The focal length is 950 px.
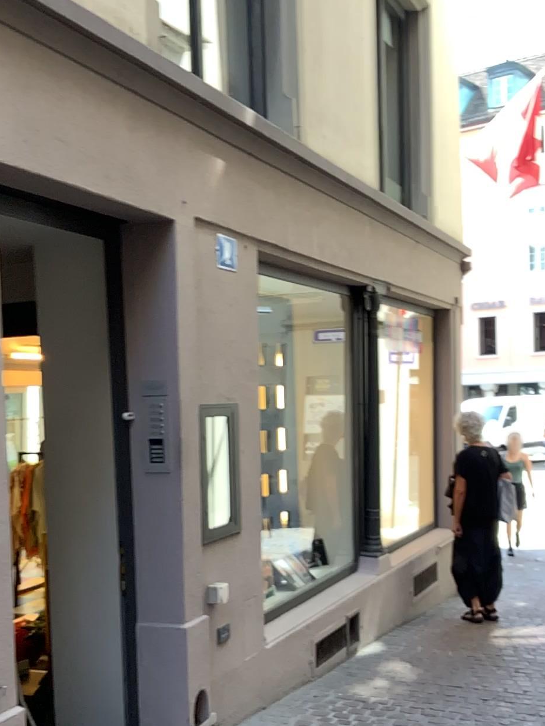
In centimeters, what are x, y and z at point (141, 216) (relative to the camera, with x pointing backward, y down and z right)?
(-400, -60, -54)

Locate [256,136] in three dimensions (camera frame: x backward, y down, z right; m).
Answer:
(-4.89, -1.14, -0.08)

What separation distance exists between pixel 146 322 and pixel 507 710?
2.66 m

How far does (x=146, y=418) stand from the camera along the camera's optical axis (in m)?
4.20

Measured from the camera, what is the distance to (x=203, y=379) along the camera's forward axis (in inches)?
173

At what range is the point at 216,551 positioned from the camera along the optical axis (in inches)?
176

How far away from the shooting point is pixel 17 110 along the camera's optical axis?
10.6ft

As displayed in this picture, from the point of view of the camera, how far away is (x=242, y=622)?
4.61m

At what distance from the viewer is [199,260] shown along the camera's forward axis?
4.39m

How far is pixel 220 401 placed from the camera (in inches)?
180

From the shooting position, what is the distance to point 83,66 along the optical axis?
3.56 meters

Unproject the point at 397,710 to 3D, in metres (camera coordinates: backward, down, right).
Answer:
(-4.66, 1.76, 0.63)

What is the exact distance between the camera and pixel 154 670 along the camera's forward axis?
4101 millimetres
